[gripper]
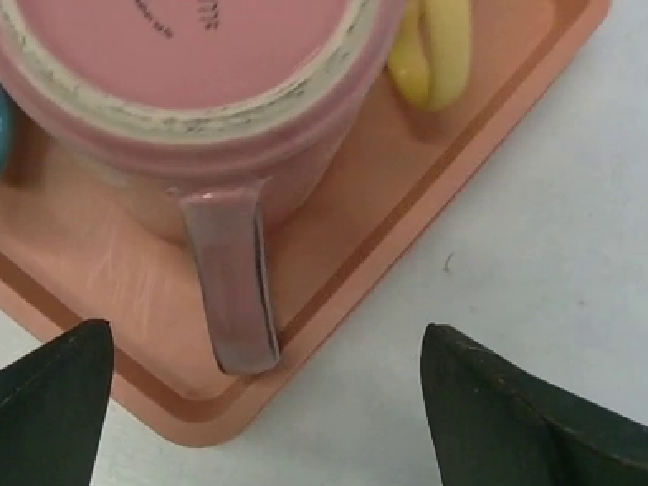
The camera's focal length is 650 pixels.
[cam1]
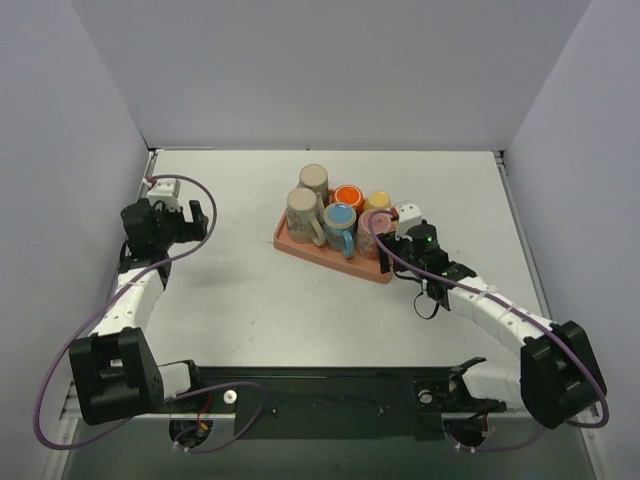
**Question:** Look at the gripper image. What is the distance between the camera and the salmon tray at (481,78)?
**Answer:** Estimated at 0.248 m.

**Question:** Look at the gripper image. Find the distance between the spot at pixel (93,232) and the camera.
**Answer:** About 0.225 m from the camera.

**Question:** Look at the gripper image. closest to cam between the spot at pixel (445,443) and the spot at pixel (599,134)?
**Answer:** The spot at pixel (445,443) is nearer.

